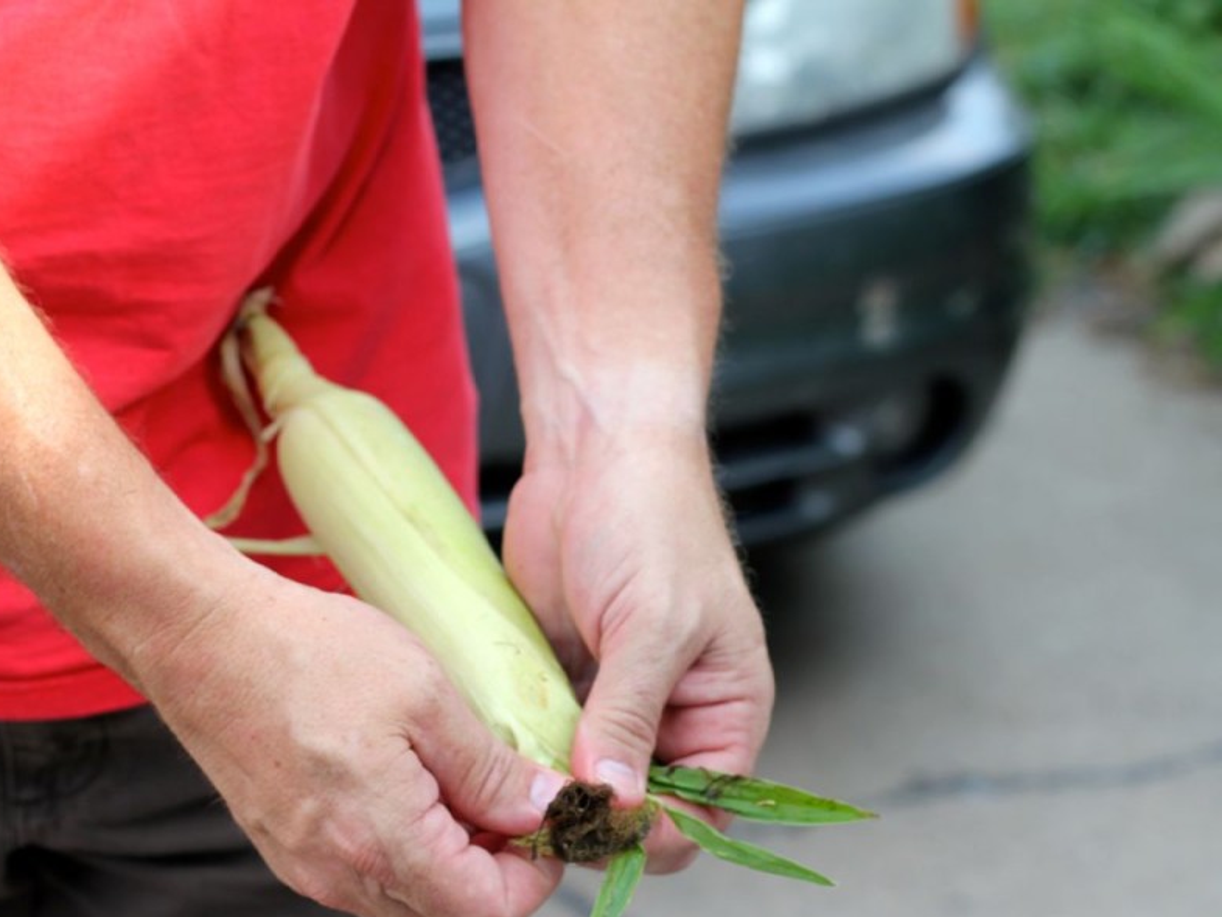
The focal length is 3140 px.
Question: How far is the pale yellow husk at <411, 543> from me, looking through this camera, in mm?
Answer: about 1072 mm

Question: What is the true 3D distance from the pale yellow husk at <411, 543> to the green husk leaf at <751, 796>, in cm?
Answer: about 14.6 cm

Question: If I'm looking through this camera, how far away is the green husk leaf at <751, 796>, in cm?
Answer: about 102.7 cm

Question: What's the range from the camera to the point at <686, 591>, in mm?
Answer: about 1030 mm

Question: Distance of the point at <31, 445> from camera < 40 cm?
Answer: nope

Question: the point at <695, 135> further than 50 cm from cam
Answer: yep

